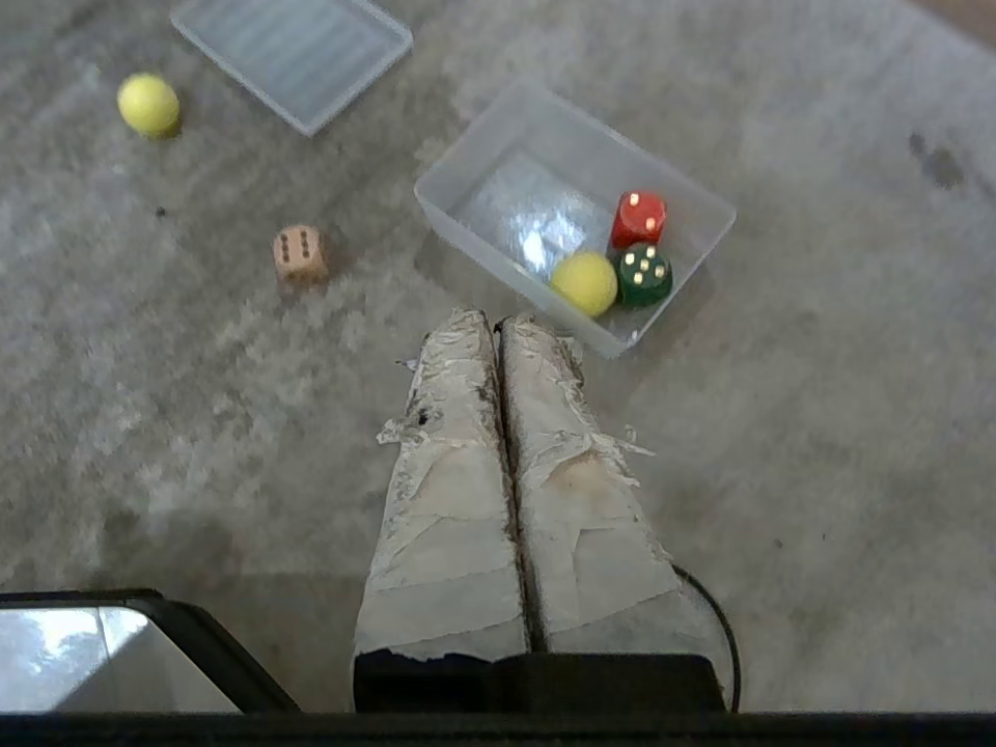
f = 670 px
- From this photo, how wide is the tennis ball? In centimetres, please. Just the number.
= 6.4
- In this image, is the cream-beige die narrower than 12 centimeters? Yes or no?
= Yes
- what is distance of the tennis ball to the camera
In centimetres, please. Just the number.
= 63.5
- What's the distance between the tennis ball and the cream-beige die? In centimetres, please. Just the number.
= 28.7
